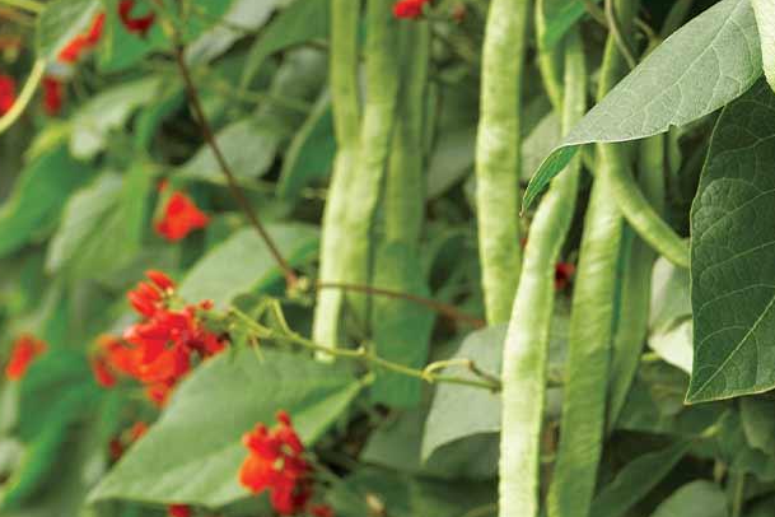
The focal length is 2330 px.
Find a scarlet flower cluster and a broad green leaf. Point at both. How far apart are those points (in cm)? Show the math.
Scarlet flower cluster: pixel (157, 340), depth ≈ 92.1 cm
Broad green leaf: pixel (759, 257), depth ≈ 72.9 cm
Offset in the image plane ≈ 23.2 cm
Depth offset = 92.1 - 72.9 = 19.2 cm
Straight-line distance = sqrt(offset in the image plane^2 + depth offset^2) = sqrt(23.2^2 + 19.2^2) = 30.1 cm
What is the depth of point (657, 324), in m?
0.873
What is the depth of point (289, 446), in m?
1.003
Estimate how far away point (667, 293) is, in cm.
87.2
